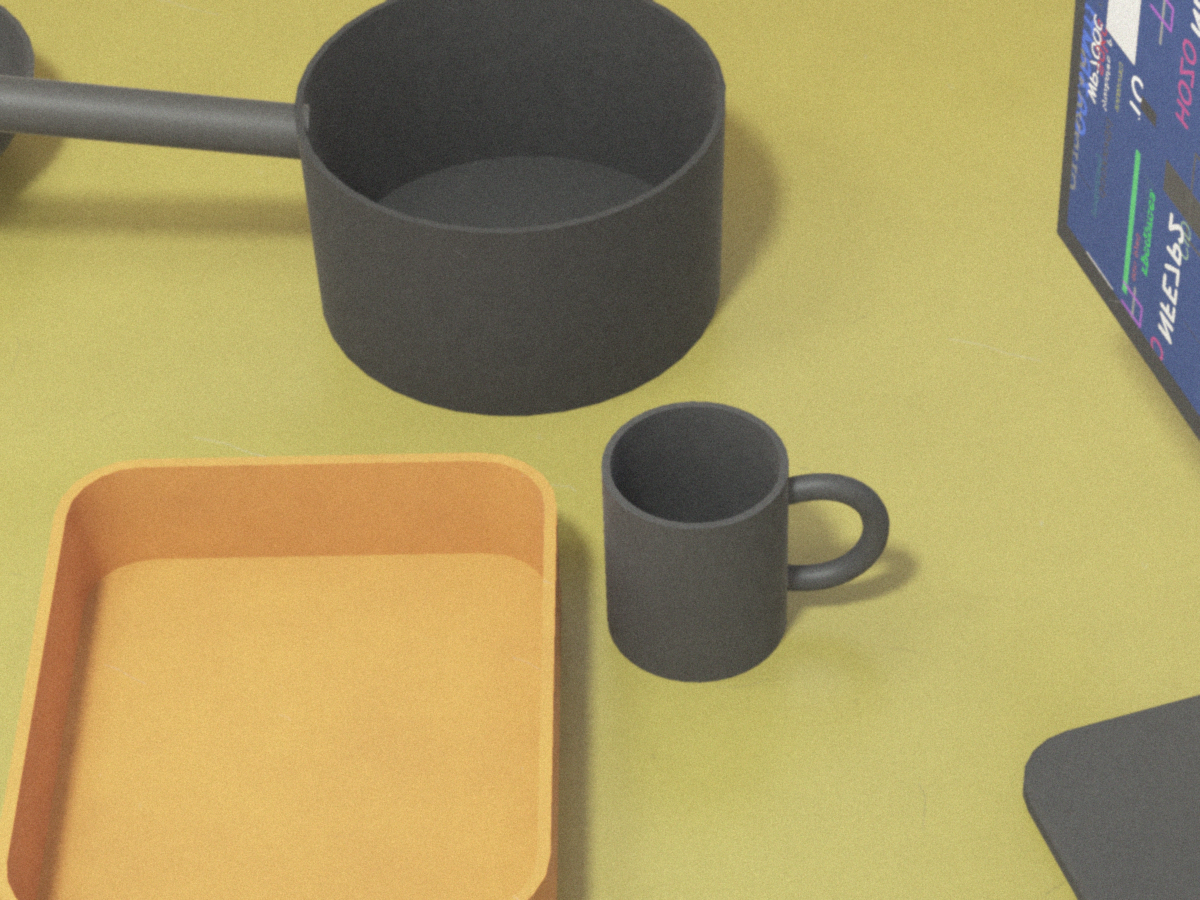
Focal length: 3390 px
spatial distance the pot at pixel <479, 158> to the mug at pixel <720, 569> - 0.32 meters.
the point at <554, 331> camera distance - 1.31 meters.
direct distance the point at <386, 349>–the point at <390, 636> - 0.14 meters.
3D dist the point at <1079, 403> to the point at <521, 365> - 0.22 meters.
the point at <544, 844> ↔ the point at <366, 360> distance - 0.30 meters.
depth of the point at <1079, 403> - 1.33 meters.
